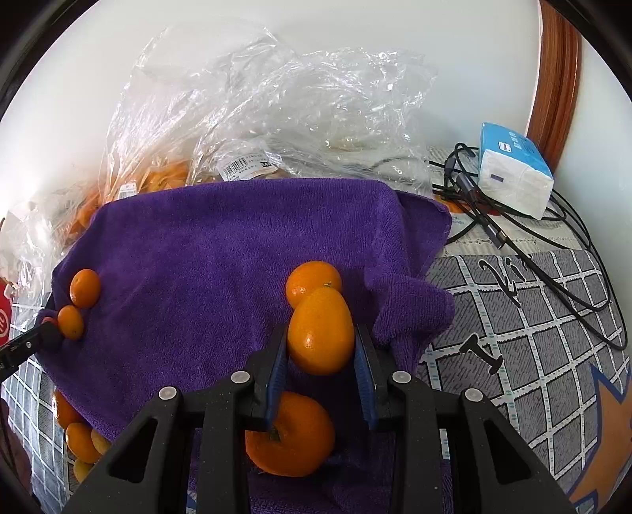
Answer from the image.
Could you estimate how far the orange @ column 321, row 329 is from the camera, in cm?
10.1 centimeters
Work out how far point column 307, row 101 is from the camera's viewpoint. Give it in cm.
20.8 centimeters
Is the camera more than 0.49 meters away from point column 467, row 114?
No
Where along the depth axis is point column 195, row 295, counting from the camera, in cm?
15.9 centimeters
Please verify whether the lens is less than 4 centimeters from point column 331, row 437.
No
